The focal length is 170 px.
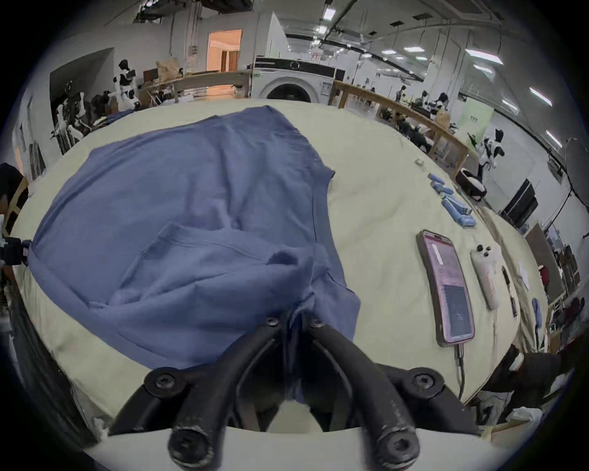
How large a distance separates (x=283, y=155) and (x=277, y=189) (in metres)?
0.085

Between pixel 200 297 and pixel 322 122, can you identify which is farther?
pixel 322 122

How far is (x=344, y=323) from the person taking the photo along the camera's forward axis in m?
0.119

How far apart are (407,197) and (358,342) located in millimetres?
276

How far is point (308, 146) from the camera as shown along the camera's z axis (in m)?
0.298

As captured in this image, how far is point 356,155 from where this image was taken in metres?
0.344

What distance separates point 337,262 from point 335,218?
0.061 meters

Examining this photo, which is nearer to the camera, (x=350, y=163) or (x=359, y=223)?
(x=359, y=223)

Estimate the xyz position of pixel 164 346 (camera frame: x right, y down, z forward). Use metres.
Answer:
(-0.089, 0.076, 0.081)

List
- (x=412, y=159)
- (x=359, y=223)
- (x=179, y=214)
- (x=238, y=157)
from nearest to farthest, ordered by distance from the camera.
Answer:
(x=179, y=214), (x=359, y=223), (x=238, y=157), (x=412, y=159)

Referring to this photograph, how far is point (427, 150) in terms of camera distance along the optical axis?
2.816 m

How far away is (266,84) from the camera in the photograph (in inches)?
37.19

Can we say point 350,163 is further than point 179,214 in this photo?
Yes

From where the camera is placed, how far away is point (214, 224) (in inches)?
6.72

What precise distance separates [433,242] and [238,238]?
25.5 cm

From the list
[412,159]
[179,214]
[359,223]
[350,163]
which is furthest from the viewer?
[412,159]

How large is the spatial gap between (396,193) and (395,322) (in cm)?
23.1

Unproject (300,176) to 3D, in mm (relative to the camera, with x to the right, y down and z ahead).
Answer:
(9, -83, 235)

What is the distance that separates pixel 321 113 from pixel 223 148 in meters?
0.519

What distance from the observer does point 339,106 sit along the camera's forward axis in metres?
1.095

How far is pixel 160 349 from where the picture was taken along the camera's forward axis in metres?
0.079

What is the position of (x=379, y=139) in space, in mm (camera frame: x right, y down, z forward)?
(291, -330, 492)

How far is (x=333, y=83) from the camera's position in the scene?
929 mm
